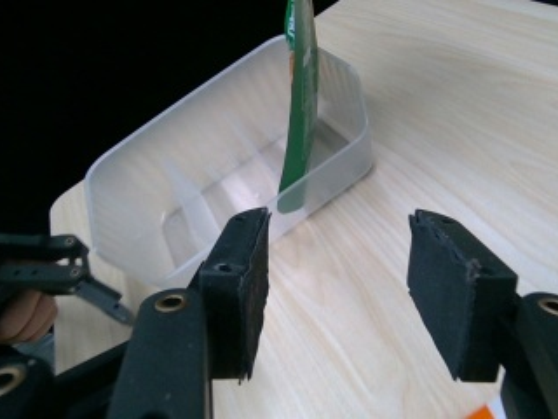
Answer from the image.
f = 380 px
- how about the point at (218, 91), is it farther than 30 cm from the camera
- yep
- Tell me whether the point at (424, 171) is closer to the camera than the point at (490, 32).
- yep
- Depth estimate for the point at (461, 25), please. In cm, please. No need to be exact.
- approx. 41 cm
